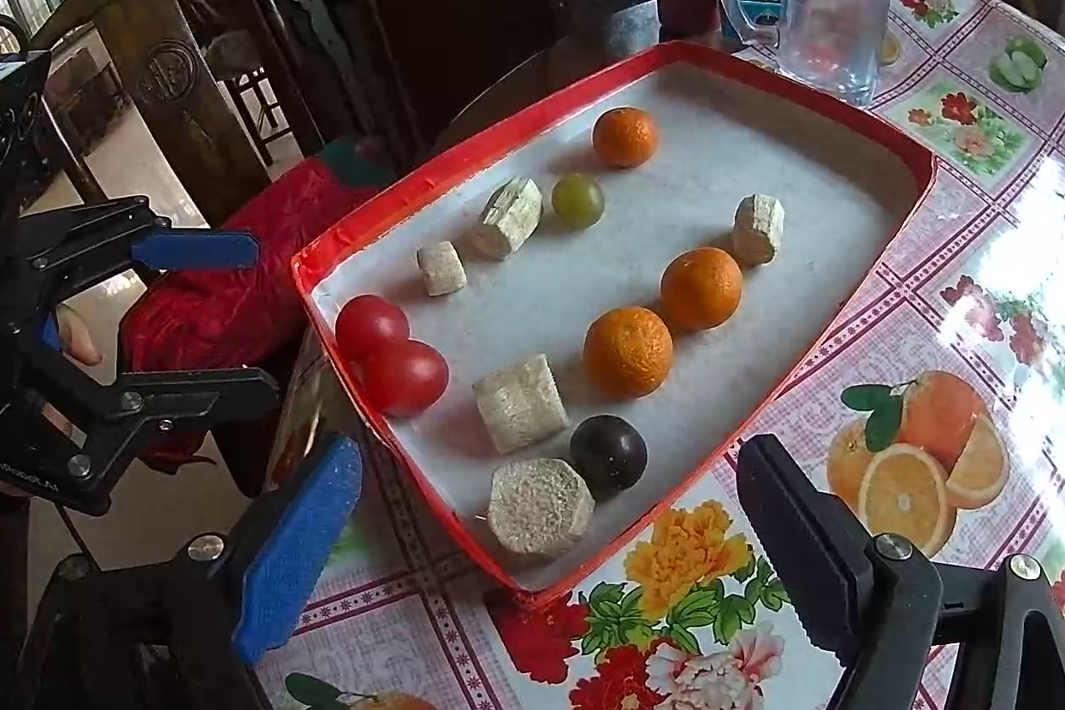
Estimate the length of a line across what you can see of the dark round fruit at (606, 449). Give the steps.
Real size ~ 2.7 cm
Endpoints: (586, 420), (631, 485)
Size in the image = sqrt((631 - 586)**2 + (485 - 420)**2) = 79 px
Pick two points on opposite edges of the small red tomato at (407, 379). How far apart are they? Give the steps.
Real size ~ 3.0 cm
Endpoints: (381, 346), (428, 406)
Size in the image = sqrt((428 - 381)**2 + (406 - 346)**2) = 76 px
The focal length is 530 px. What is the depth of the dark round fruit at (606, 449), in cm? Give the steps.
Distance from the camera = focal length * real size / size in the image = 530 * 2.7 / 79 = 18.1 cm
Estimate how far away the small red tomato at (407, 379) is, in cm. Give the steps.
Distance from the camera = focal length * real size / size in the image = 530 * 3.0 / 76 = 20.9 cm
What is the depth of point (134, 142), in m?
2.428
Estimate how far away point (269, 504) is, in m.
0.081
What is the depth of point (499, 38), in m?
1.132
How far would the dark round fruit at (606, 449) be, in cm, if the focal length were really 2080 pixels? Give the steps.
Distance from the camera = focal length * real size / size in the image = 2080 * 2.7 / 79 = 71.1 cm
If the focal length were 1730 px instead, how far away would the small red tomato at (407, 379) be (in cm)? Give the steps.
Distance from the camera = focal length * real size / size in the image = 1730 * 3.0 / 76 = 68.3 cm
